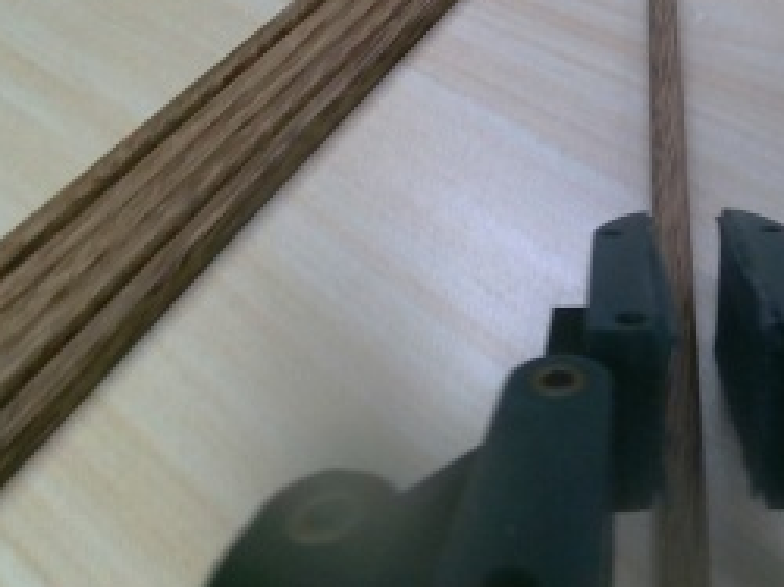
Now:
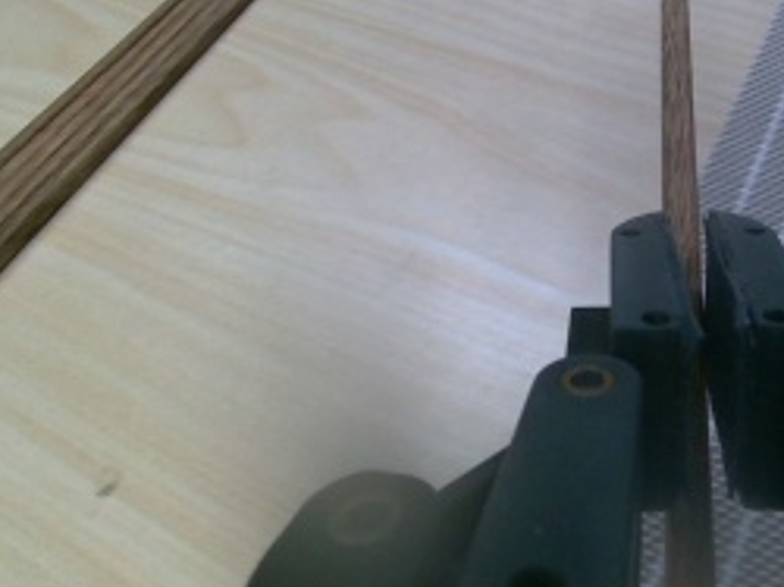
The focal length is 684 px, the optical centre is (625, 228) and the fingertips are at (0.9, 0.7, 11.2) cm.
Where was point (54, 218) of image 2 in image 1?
[423, 41]
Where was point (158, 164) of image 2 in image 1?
out of view
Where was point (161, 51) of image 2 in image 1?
out of view
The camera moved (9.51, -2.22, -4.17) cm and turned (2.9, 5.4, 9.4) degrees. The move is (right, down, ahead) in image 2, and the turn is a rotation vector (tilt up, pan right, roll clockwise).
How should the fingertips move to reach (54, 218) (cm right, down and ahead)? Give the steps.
In image 1: (423, 41)
Lens distortion: small
Without the rotation = (423, 41) rotated by (-2.9, -5.4, -9.4) degrees = (328, 113)
Disparity in x = 328 − 54 = 274 px
Pixels from centre = 328 − 625 = -297 px
Depth = (focal length × move right − pixels from centre × move ahead) / disparity = (684 × 9.51 − (-297) × (-4.17)) / 274 = (6504.84 − 1238.49) / 274 = 5266.35 / 274 = 19.2 cm
Right of the camera ≈ -16.2 cm
Down from the camera ≈ -0.3 cm
From the fingertips = (right, down, depth) − fingertips = (-16.2, -0.3, 19.2) − (0.9, 0.7, 11.2) = (-17.1, -1.0, 8.0) cm
Between the fingers? no
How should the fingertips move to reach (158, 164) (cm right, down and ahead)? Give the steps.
In image 1: out of view, so can't triangulate
Estimated depth ≈ 19.6 cm
Right of the camera = (x − centre x) × depth / focal length = (158 − 625) × 19.6 / 684 = -13.4 cm
Down from the camera = (y − centre y) × depth / focal length = (164 − 228) × 19.6 / 684 = -1.8 cm
From the fingertips = (right, down, depth) − fingertips = (-13.4, -1.8, 19.6) − (0.9, 0.7, 11.2) = (-14.3, -2.5, 8.4) cm
Between the fingers? no
